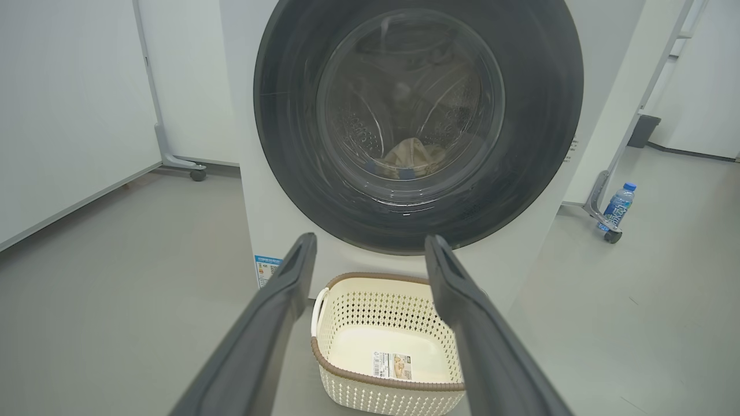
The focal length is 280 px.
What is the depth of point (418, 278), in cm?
59.6
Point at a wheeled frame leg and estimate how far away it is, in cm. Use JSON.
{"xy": [613, 236], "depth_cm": 104.3}
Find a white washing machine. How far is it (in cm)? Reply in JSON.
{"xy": [407, 97], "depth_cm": 47.5}
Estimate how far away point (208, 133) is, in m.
1.084
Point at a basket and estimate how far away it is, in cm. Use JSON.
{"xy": [381, 335], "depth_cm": 61.5}
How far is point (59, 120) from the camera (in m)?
0.743
